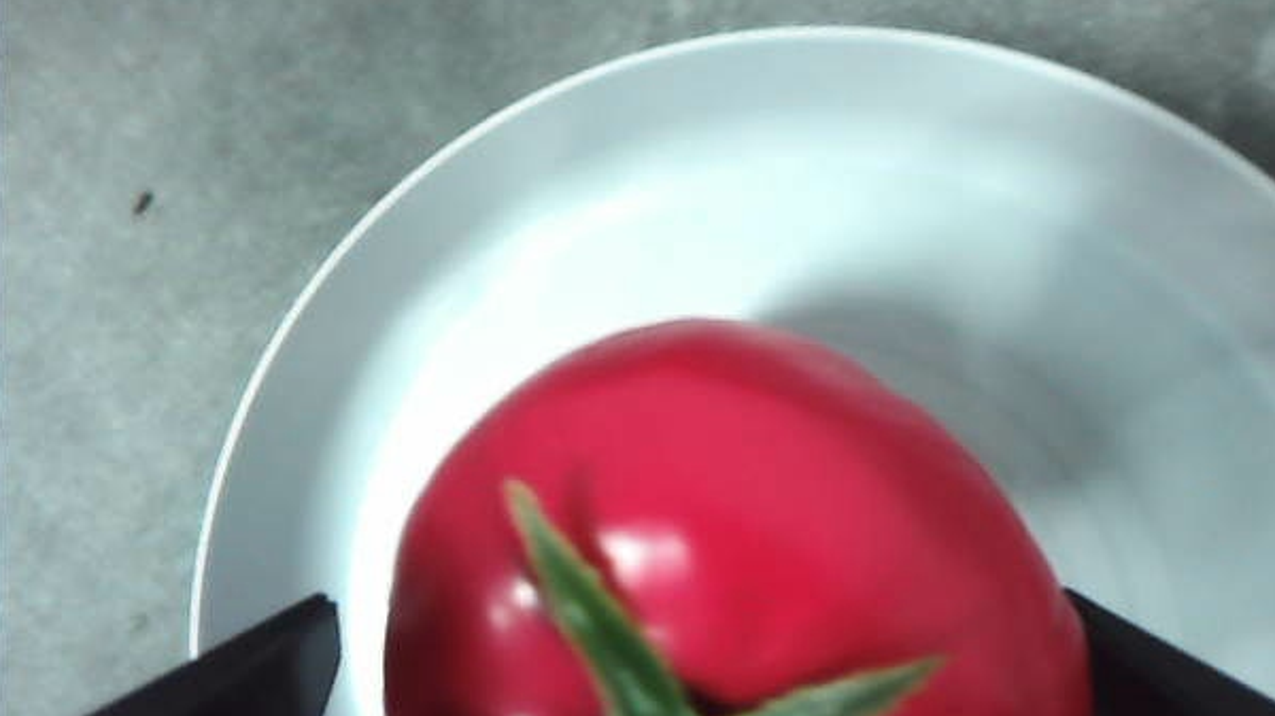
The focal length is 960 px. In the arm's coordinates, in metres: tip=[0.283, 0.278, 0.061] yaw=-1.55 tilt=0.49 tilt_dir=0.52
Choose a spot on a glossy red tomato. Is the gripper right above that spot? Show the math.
Glossy red tomato: pixel (738, 585)
Going straight down, the gripper lands at: (698, 622)
Error right in the image ≈ 0.012 m
Error up in the image ≈ 0.011 m
Image right, in the arm's axes = (cos(yaw), sin(yaw)) = (cos(-1.55), sin(-1.55)) = (0.021, -1.000)
Image up, in the arm's axes = (-sin(yaw), cos(yaw)) = (1.000, 0.021)
Move = error right · image right + error up · image up = 0.012 · (0.021, -1.000) + 0.011 · (1.000, 0.021) = (0.011, -0.012) m
Target = tip + move = (0.283, 0.278) + (0.011, -0.012) = (0.294, 0.266) m
Length of the move = √(0.011² + (-0.012)²) = 0.016 m
Lined up (within 0.02 m)? 0.016 < 0.02, so yes
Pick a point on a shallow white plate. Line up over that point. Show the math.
Shallow white plate: pixel (523, 245)
Going straight down, the gripper lands at: (698, 622)
Error right in the image ≈ -0.034 m
Error up in the image ≈ 0.054 m
Image right, in the arm's axes = (cos(yaw), sin(yaw)) = (cos(-1.55), sin(-1.55)) = (0.021, -1.000)
Image up, in the arm's axes = (-sin(yaw), cos(yaw)) = (1.000, 0.021)
Move = error right · image right + error up · image up = -0.034 · (0.021, -1.000) + 0.054 · (1.000, 0.021) = (0.053, 0.035) m
Target = tip + move = (0.283, 0.278) + (0.053, 0.035) = (0.336, 0.313) m
Length of the move = √(0.053² + 0.035²) = 0.064 m
Lined up to begin with (within 0.02 m)? 0.064 ≥ 0.02, so no
